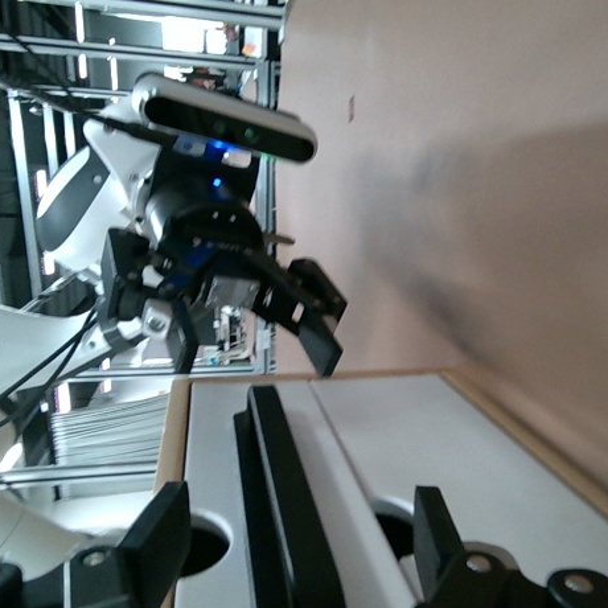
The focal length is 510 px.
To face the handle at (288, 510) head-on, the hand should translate 0.2 in left and 0.1 in down.
